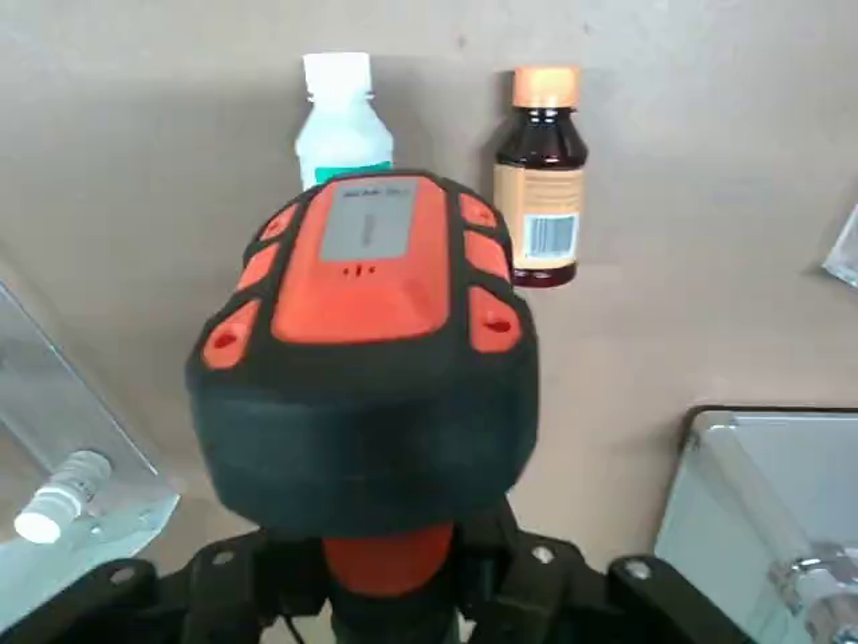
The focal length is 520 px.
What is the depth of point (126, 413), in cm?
35.2
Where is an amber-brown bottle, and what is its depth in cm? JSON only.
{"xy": [540, 157], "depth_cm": 22.9}
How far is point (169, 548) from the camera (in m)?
0.418
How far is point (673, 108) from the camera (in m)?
0.253
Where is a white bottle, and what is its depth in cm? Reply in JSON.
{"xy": [343, 140], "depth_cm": 22.6}
